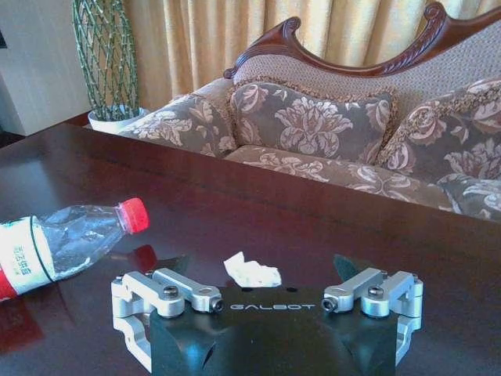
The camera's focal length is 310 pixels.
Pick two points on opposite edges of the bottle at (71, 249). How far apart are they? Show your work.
Actual size ~ 5.8 cm
Edge pixels: (59, 210), (78, 272)
Apparent size = sqrt((78 - 59)**2 + (272 - 210)**2) = 65 px
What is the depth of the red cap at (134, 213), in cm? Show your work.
Actual size ~ 3.1 cm
Edge pixels: (129, 200), (141, 230)
Apparent size = sqrt((141 - 129)**2 + (230 - 200)**2) = 32 px
Distance from the camera = focal length * actual size / apparent size = 310 * 3.1 / 32 = 30.0 cm
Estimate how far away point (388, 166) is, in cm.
122.6
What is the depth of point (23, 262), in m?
0.232
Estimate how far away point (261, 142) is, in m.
1.372
